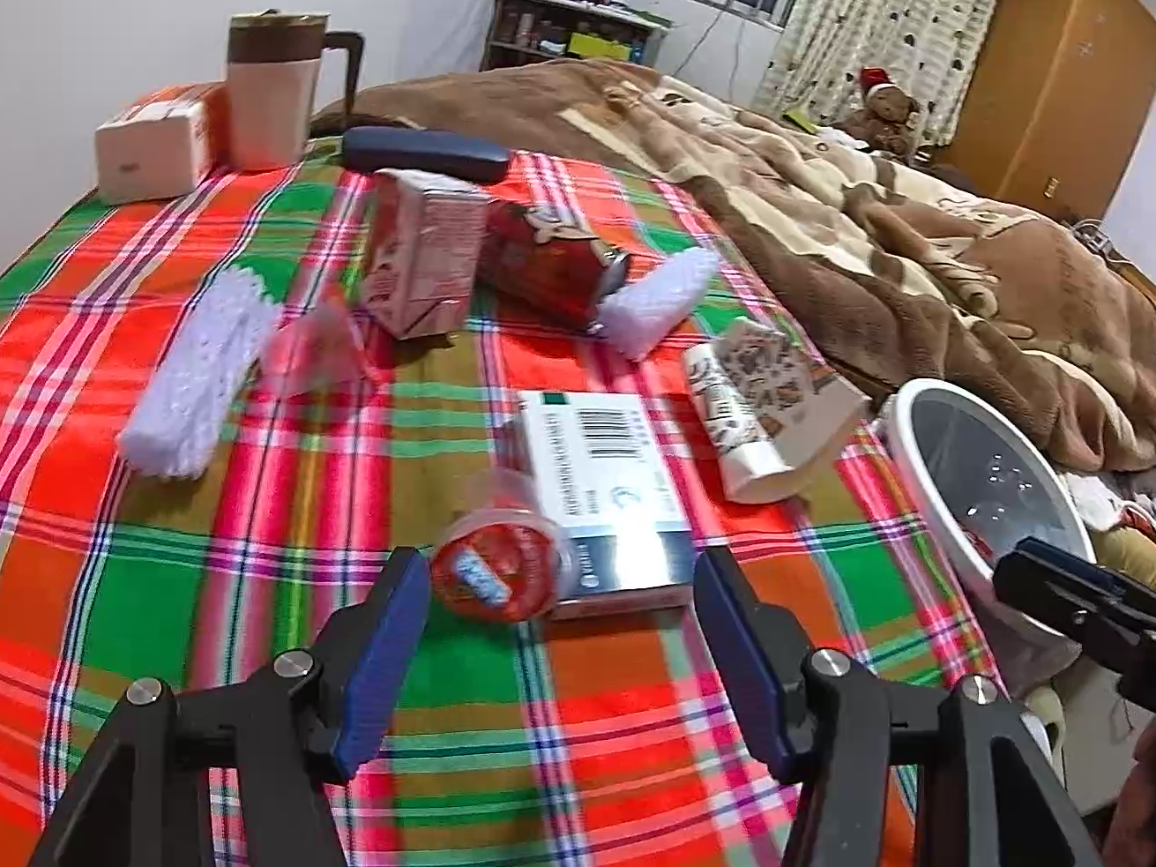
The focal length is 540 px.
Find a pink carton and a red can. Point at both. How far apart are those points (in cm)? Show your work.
Pink carton: at (425, 258), depth: about 22.4 cm
Red can: at (548, 263), depth: about 27.4 cm
Gap across the image: about 5.3 cm
Depth gap = 27.4 - 22.4 = 5.0 cm
Distance = sqrt(gap across the image^2 + depth gap^2) = sqrt(5.3^2 + 5.0^2) = 7.3 cm
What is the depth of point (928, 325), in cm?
58.0
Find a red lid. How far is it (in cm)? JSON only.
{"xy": [497, 574], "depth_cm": 16.1}
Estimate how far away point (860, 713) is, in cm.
6.2
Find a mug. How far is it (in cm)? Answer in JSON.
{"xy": [276, 87], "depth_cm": 32.8}
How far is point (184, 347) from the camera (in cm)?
17.4
